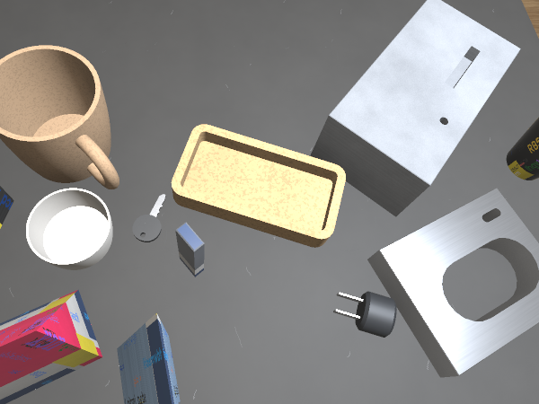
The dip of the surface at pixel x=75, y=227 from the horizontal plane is 0 degrees.
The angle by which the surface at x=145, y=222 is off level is 0 degrees.
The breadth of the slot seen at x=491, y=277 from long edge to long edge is 45 millimeters.
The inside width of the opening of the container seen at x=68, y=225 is 54 millimeters.
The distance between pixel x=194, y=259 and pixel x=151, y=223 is 72 millimeters.
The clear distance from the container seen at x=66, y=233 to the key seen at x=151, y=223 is 14 millimeters.
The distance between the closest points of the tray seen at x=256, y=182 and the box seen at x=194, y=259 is 34 millimeters.
